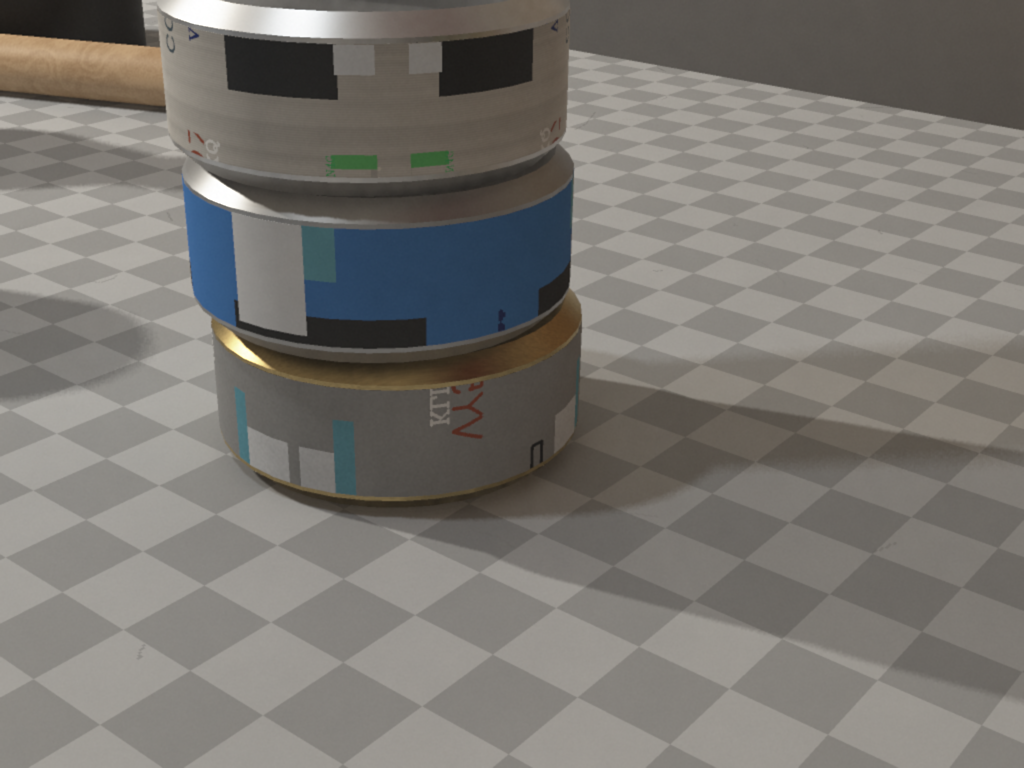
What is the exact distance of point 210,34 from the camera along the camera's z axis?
0.838 ft

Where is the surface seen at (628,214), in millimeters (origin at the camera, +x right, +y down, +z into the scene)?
(41, -59, 478)

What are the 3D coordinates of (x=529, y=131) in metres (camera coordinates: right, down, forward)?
(0.003, -0.050, 0.272)

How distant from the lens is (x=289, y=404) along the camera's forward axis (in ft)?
0.938

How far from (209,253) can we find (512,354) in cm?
6.6

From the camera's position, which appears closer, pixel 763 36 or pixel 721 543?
pixel 721 543

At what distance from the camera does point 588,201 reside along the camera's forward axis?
1.611ft

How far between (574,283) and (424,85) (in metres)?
0.170

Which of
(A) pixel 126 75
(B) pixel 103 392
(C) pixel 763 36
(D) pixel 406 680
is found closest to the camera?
(D) pixel 406 680

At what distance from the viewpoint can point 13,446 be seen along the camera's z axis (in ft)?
1.043

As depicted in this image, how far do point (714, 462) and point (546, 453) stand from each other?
0.134 feet

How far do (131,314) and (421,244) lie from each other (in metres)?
0.155

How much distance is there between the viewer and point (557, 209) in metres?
0.286

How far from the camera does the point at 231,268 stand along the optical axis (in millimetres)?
276

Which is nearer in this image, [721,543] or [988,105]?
[721,543]

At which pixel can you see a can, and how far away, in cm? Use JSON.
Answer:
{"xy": [365, 91], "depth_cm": 25.1}

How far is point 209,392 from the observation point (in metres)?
0.345

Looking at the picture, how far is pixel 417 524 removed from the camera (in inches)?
11.39
